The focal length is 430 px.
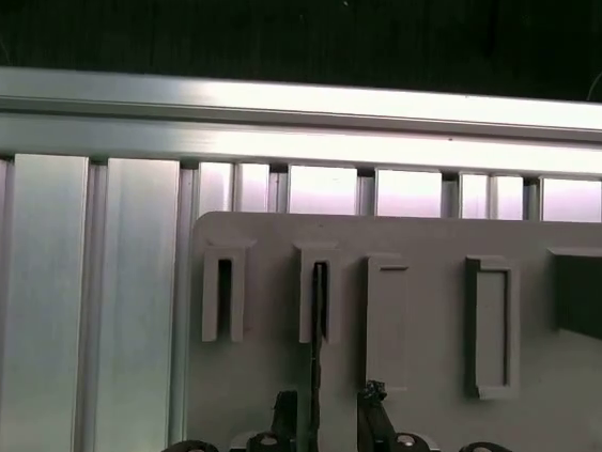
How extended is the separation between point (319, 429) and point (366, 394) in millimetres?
38

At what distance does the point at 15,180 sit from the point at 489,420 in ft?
0.76

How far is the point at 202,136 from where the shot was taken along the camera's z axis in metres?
0.19

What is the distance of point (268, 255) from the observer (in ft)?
0.59

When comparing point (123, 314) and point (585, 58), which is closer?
point (123, 314)

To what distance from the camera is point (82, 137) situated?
0.18 meters

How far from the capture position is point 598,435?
0.19m

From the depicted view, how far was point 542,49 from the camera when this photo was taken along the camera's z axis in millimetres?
1056

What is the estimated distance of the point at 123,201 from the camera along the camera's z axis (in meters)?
0.18

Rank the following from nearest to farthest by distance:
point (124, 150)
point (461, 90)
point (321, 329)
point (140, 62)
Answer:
point (321, 329) → point (124, 150) → point (140, 62) → point (461, 90)

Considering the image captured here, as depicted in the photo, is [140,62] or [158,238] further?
[140,62]

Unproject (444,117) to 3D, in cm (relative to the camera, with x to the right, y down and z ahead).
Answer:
(6.6, -5.0, 19.5)

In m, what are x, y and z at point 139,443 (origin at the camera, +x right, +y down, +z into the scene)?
(-0.070, 0.095, 0.182)

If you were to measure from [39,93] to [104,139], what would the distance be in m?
0.03

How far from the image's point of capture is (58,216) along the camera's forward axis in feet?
0.59

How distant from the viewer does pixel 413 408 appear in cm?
18.4

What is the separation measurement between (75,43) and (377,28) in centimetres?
70.8
